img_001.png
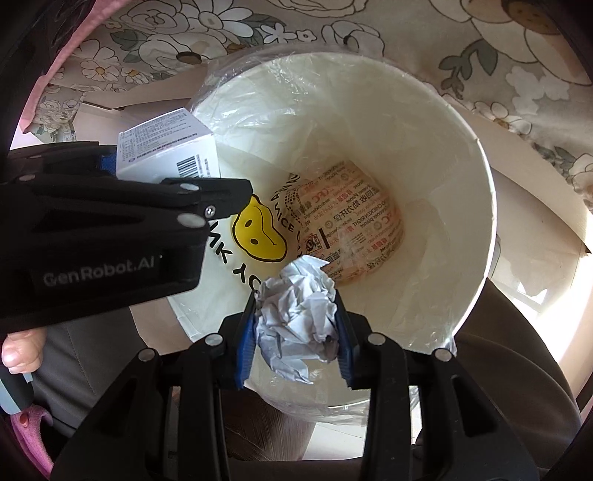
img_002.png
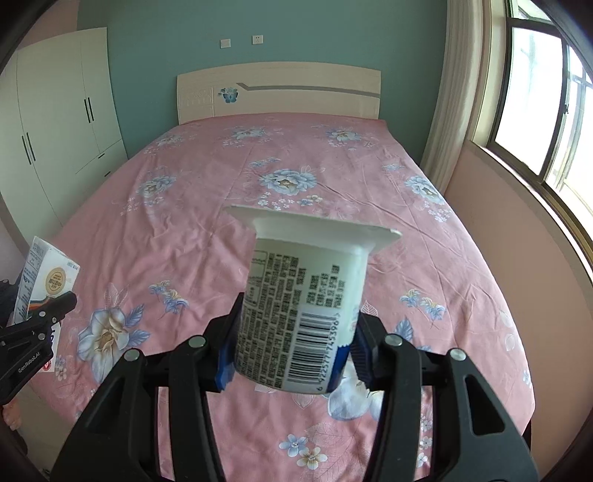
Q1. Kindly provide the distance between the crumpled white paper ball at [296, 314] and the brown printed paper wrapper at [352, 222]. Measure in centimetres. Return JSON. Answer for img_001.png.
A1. {"estimate_cm": 32.0}

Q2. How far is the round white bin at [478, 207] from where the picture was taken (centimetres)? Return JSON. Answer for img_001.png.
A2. {"estimate_cm": 10.1}

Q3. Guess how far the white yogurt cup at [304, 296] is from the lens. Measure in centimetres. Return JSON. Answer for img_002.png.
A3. {"estimate_cm": 7.0}

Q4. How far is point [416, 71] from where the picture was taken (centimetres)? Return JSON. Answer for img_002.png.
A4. {"estimate_cm": 134.8}

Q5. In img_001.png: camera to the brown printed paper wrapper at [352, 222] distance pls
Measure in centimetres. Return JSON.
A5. {"estimate_cm": 38.7}

